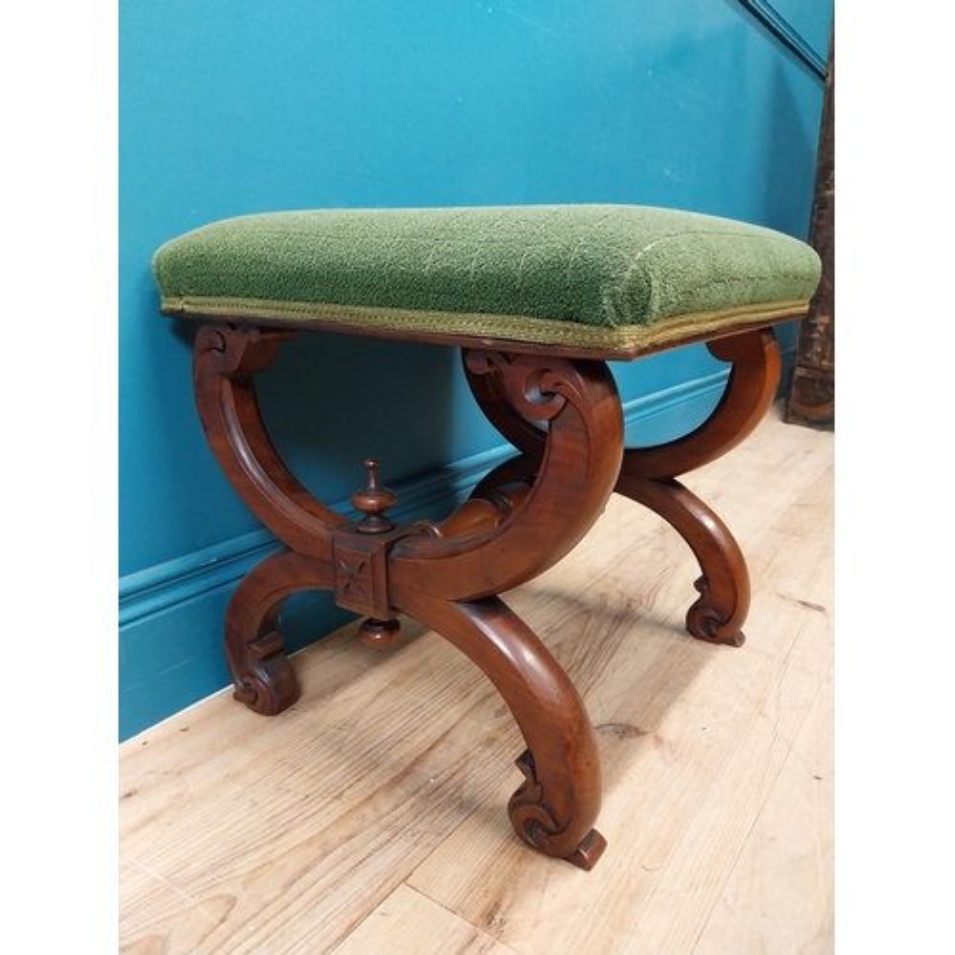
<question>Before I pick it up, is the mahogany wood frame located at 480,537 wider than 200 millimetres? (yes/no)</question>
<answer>yes</answer>
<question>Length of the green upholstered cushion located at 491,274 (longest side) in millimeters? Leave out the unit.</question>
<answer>482</answer>
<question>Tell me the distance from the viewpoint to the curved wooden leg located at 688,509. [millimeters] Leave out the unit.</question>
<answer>1202</answer>
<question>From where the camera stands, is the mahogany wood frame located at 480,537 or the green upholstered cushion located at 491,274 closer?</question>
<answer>green upholstered cushion</answer>
